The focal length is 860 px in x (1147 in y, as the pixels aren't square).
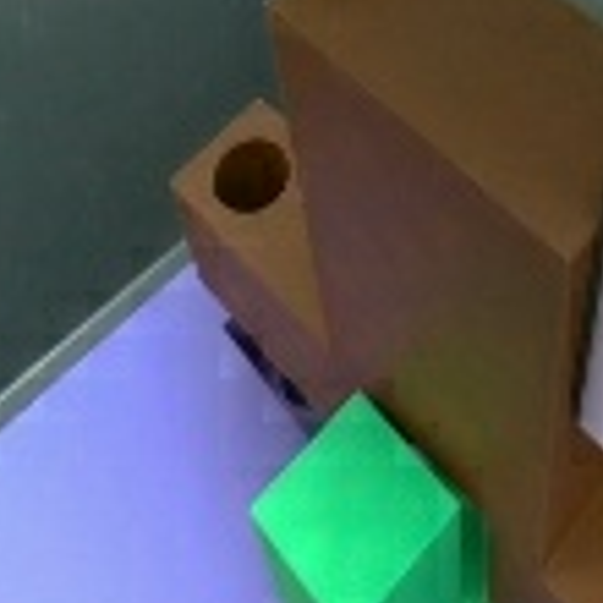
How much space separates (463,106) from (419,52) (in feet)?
0.037

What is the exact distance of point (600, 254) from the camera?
4.39 inches

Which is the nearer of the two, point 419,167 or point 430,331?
point 419,167

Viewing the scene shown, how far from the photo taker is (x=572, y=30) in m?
0.126

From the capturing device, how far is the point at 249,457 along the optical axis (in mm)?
241

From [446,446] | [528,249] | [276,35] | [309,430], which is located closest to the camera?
[528,249]

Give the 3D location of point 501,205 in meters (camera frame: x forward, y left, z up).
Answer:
(0.113, -0.027, 0.010)

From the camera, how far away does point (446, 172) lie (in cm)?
12.0

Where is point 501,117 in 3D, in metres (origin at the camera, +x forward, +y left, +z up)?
(0.120, -0.028, 0.019)

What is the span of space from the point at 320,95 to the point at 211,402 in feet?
0.410

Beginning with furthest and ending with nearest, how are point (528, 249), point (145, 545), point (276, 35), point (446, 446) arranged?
point (145, 545) → point (446, 446) → point (276, 35) → point (528, 249)

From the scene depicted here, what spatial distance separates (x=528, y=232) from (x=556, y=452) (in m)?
0.037

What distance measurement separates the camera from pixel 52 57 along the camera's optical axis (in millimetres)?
317

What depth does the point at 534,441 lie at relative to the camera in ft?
0.446

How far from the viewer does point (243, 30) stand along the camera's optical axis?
0.353m

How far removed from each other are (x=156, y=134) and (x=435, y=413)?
211 millimetres

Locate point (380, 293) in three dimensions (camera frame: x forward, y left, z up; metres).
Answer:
(0.157, -0.015, 0.001)

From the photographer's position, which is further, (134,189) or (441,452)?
(134,189)

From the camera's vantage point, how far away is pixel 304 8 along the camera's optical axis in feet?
0.452

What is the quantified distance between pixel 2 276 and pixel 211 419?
11.7 centimetres

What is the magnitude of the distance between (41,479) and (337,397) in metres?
0.093

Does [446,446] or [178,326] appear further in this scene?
[178,326]

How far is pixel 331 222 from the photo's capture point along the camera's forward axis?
159mm
